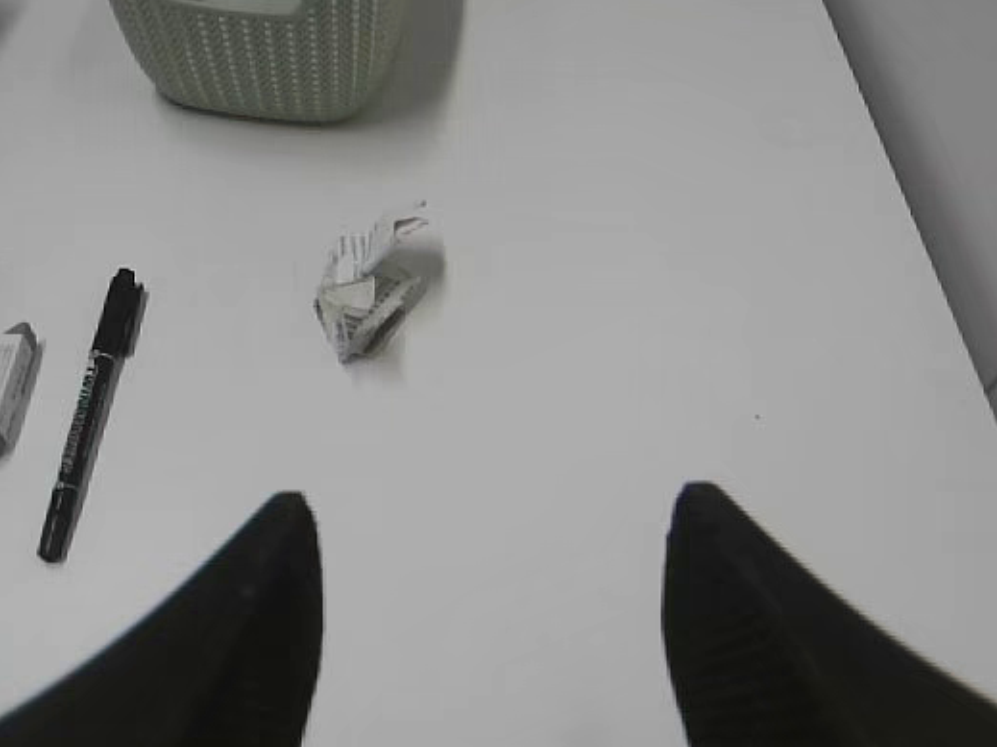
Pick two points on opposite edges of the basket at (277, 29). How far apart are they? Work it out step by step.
Real size ≈ 13.4 cm
Edges: (123, 30), (400, 30)
Apparent size = 400 - 123 = 277 px
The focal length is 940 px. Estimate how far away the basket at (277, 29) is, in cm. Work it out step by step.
Distance from the camera = focal length * real size / apparent size = 940 * 13.4 / 277 = 45.5 cm
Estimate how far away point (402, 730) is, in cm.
32.4
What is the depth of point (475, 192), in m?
0.488
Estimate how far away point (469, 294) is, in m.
0.445
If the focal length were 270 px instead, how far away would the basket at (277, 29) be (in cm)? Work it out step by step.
Distance from the camera = focal length * real size / apparent size = 270 * 13.4 / 277 = 13.1 cm
